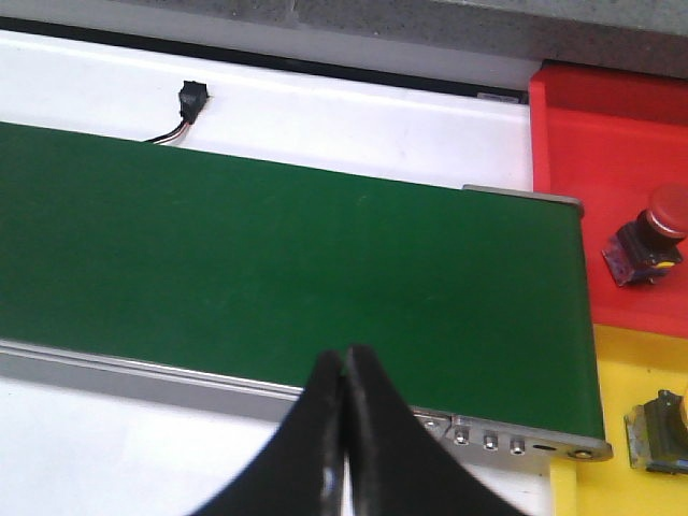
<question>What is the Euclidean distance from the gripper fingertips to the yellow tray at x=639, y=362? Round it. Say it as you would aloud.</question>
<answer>twelve inches</answer>
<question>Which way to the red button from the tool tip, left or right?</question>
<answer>right</answer>
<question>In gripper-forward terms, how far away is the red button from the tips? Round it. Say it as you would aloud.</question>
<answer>nine inches</answer>
